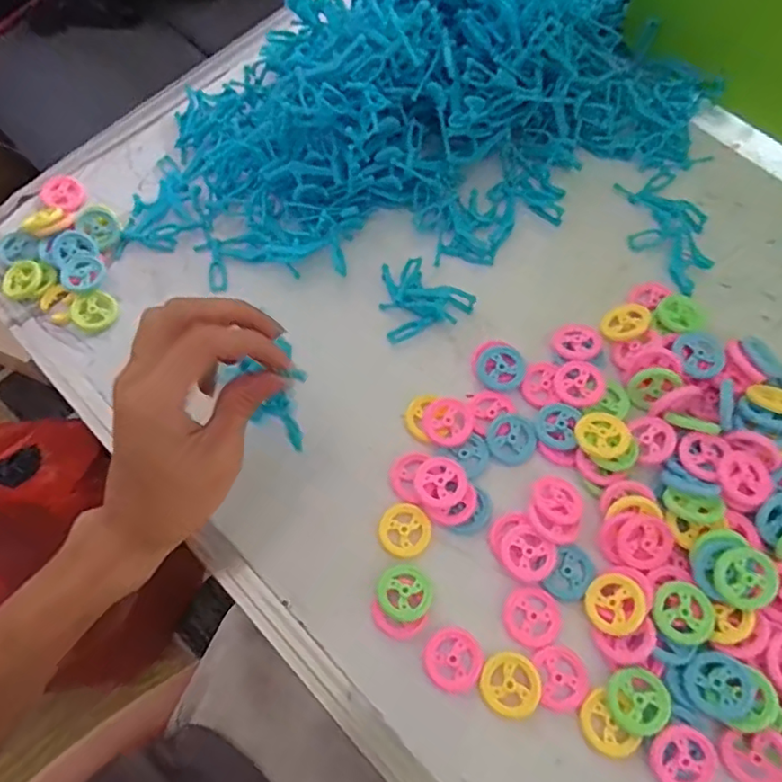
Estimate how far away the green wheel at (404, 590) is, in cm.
31.3
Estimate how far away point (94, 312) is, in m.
0.393
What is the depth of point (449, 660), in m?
0.298
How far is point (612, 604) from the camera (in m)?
0.297
